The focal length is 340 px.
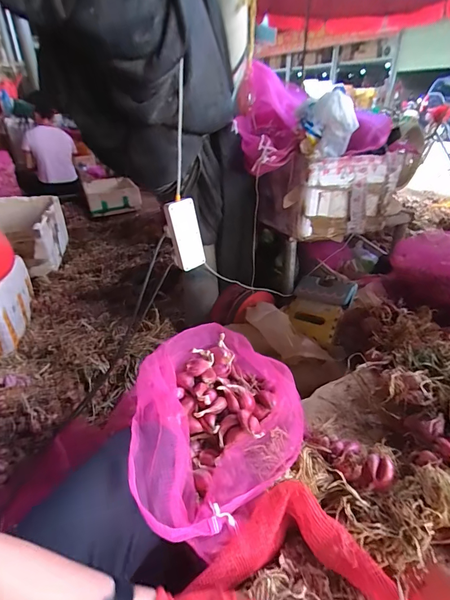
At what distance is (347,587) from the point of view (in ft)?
1.565

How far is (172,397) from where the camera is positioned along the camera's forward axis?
594mm

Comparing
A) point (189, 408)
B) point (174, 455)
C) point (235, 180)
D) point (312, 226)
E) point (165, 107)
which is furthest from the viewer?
point (235, 180)

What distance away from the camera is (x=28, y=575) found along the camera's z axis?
1.051 ft

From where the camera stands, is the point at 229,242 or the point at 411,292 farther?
the point at 229,242

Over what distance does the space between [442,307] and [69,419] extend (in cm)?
132.1

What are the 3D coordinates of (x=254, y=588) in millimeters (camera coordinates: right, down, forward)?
(37, 371, 435)

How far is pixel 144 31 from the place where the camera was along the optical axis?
729 millimetres

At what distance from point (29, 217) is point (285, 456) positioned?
196.2 cm

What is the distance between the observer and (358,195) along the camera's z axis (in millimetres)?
1106

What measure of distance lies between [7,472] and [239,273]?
3.983ft

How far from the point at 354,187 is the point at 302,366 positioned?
1.972ft

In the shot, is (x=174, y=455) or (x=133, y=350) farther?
(x=133, y=350)

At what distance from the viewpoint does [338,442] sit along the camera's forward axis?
0.576m

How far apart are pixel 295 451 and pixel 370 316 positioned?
2.257ft

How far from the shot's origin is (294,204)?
3.431ft

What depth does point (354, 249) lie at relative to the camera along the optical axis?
1588 millimetres

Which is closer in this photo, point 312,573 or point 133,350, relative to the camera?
point 312,573

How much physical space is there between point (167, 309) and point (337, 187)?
0.909 meters

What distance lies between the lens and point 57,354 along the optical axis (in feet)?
4.133

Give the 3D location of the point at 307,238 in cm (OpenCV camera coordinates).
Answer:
(27.0, -20.2, 110.6)

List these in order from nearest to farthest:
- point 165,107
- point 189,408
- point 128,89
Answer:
point 189,408 < point 128,89 < point 165,107

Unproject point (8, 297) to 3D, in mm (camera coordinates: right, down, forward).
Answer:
(-934, -11, 1459)
